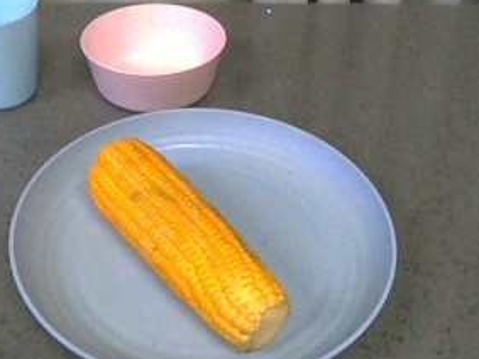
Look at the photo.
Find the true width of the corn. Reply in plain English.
The corn measures 0.048 m across.

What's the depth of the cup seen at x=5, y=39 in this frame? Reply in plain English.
In this image, the depth of the cup seen at x=5, y=39 is roughly 0.506 m.

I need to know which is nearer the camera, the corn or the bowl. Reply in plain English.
Of the corn and the bowl, the one in front from the camera's view is the corn.

